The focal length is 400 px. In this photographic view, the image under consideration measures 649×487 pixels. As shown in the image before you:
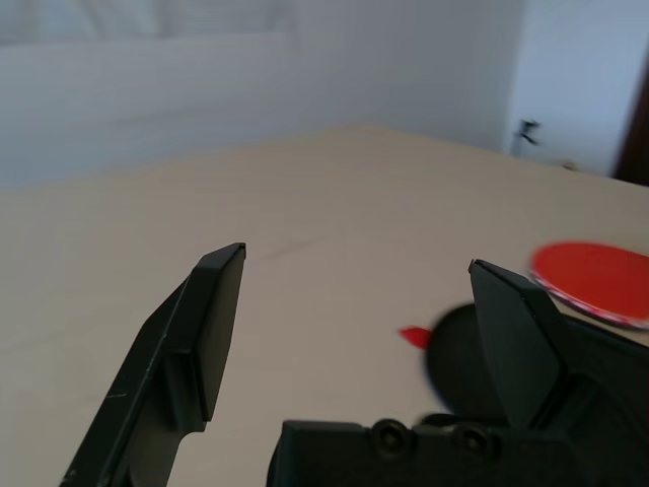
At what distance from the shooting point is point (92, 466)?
0.057 metres

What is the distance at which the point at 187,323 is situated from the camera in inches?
3.30

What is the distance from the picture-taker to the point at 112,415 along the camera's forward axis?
64 mm

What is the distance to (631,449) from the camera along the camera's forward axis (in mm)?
68
